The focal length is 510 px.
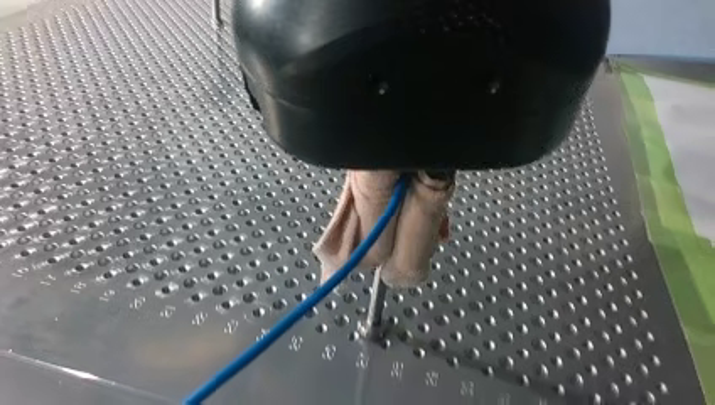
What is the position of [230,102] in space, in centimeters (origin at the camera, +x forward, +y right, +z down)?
(53.7, -13.9, -12.2)

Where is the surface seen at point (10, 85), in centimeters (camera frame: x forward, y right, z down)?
(51.8, -35.6, -13.5)

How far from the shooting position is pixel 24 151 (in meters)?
0.43

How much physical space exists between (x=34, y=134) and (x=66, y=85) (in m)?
0.10

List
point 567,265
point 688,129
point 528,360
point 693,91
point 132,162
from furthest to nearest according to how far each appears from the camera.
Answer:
point 693,91 → point 688,129 → point 132,162 → point 567,265 → point 528,360

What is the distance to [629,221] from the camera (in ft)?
1.41

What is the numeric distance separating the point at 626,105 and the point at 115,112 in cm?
58.3

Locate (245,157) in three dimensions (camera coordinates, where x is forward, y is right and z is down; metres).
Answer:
(0.451, -0.104, -0.053)

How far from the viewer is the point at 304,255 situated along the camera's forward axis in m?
0.36

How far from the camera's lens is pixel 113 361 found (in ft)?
0.90

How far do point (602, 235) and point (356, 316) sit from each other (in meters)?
0.22

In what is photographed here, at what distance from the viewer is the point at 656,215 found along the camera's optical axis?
17.41 inches

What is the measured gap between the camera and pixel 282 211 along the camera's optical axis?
39.5 centimetres

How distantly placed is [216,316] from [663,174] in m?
0.44

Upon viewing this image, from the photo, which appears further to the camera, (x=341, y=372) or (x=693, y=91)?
(x=693, y=91)

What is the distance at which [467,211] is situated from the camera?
1.373ft

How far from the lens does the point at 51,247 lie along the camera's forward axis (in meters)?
0.34

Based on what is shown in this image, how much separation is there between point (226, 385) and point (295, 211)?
15.8 centimetres

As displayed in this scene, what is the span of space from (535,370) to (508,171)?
224 millimetres

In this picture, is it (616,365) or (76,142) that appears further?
(76,142)

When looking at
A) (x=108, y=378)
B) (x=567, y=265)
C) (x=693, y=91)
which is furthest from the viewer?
(x=693, y=91)

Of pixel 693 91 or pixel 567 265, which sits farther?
pixel 693 91

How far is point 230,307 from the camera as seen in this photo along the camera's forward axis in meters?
0.31
